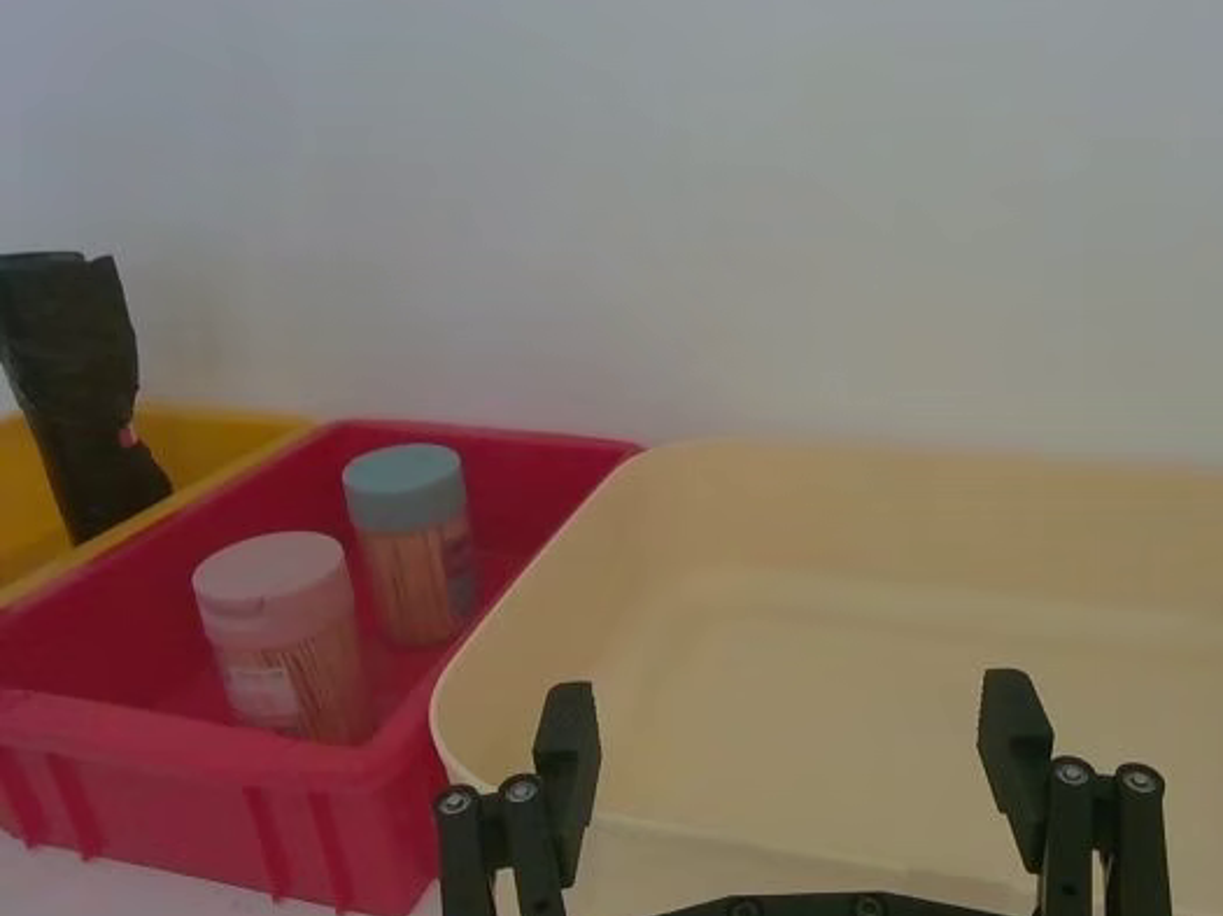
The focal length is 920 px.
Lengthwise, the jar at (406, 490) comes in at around 9.0 cm.
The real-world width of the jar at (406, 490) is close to 4.4 cm.
